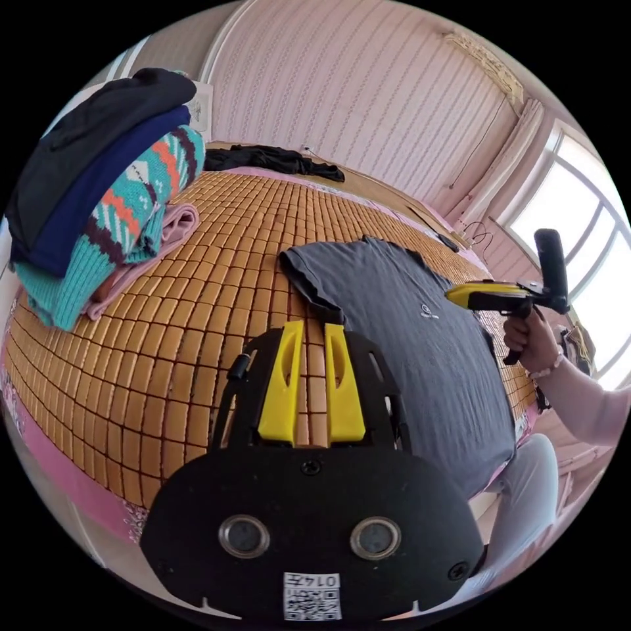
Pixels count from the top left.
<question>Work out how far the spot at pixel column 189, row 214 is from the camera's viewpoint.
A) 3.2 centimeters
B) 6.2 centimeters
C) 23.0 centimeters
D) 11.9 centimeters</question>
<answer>C</answer>
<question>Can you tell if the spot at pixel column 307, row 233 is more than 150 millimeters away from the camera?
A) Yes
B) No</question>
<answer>A</answer>
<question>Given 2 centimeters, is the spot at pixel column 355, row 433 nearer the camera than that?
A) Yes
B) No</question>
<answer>B</answer>
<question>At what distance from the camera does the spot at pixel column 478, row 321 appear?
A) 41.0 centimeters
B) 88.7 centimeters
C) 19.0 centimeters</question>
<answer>A</answer>
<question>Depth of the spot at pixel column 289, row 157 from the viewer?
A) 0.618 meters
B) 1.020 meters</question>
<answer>A</answer>
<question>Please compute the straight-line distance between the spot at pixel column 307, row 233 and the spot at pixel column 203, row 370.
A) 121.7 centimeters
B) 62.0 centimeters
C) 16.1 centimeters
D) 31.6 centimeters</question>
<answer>D</answer>
